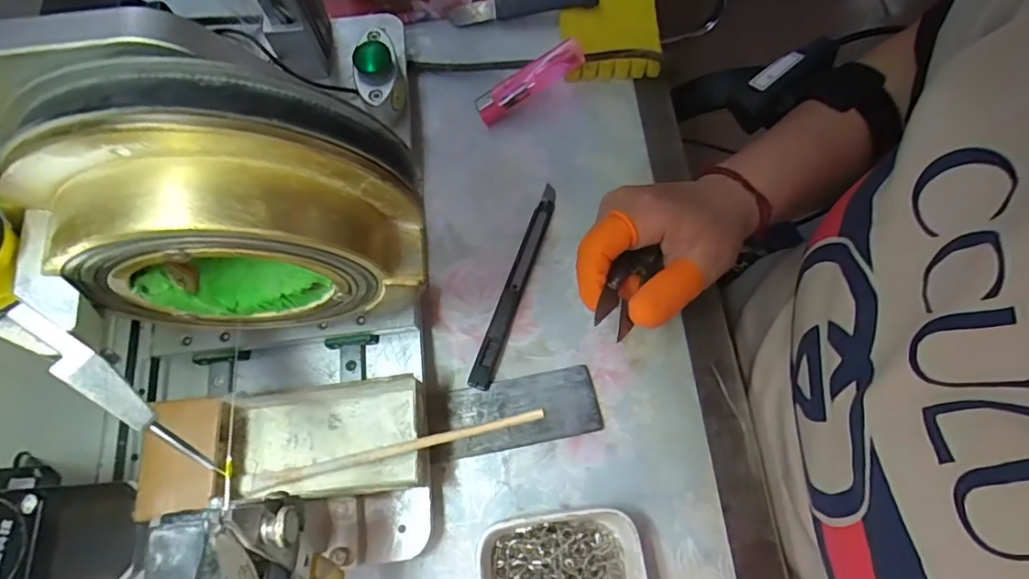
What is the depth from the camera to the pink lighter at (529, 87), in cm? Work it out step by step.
Edges: (479, 114), (581, 48)
Real size across the view: about 8.2 cm
Apparent size = sqrt((581 - 479)^2 + (114 - 48)^2) = 121 px
Focal length: about 520 px
Distance from the camera = focal length * real size / apparent size = 520 * 8.2 / 121 = 35.2 cm
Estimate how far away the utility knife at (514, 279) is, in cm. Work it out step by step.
Edges: (554, 190), (477, 388)
Real size across the view: about 13.1 cm
Apparent size = sqrt((554 - 477)^2 + (388 - 190)^2) = 212 px
Distance from the camera = focal length * real size / apparent size = 520 * 13.1 / 212 = 32.1 cm
